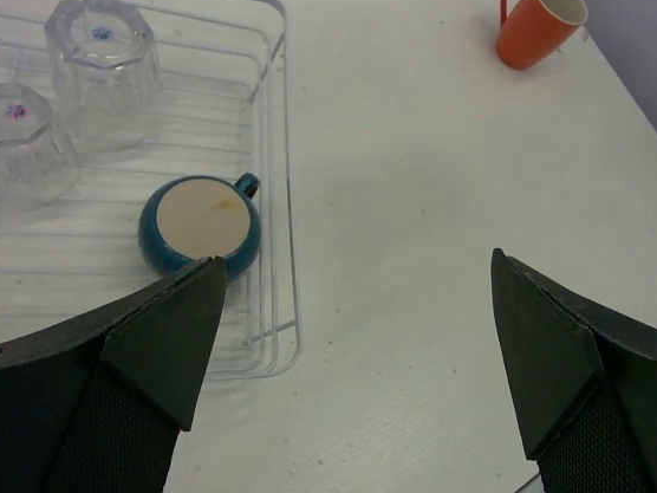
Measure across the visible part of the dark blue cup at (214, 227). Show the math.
Physical size ≈ 8.0 cm
Opposite edges: (138, 231), (260, 226)
Size in the image = √((260 − 138)² + (231 − 226)²) = 122 px
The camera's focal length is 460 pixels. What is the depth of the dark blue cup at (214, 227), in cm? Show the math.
Distance from the camera = focal length × physical size / size in the image = 460 × 8.0 / 122 = 30.2 cm
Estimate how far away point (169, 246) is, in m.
0.299
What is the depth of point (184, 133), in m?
0.428
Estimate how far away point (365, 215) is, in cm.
46.2
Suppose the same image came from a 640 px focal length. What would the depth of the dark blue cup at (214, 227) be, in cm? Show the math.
Distance from the camera = focal length × physical size / size in the image = 640 × 8.0 / 122 = 42.0 cm
